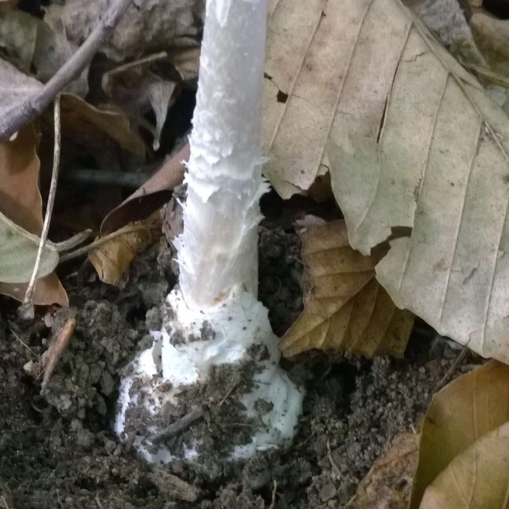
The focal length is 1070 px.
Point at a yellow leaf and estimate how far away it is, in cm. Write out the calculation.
Location: (344, 300)
Opposite edges: (308, 228), (371, 355)
Span in pixels = sqrt((371 - 308)**2 + (355 - 228)**2) = 142 px
Actual span ~ 2.4 cm
Depth = focal length * actual span / span in pixels = 1070 * 2.4 / 142 = 18.1 cm
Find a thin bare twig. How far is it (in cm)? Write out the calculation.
Location: (48, 216)
Opposite edges: (29, 318), (58, 95)
Span in pixels = sqrt((58 - 29)**2 + (318 - 95)**2) = 225 px
Actual span ~ 4.0 cm
Depth = focal length * actual span / span in pixels = 1070 * 4.0 / 225 = 19.0 cm
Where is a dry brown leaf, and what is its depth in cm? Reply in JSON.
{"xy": [149, 6], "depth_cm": 21.5}
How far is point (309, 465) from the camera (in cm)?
18.0
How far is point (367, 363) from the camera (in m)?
0.19
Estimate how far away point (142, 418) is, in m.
0.18
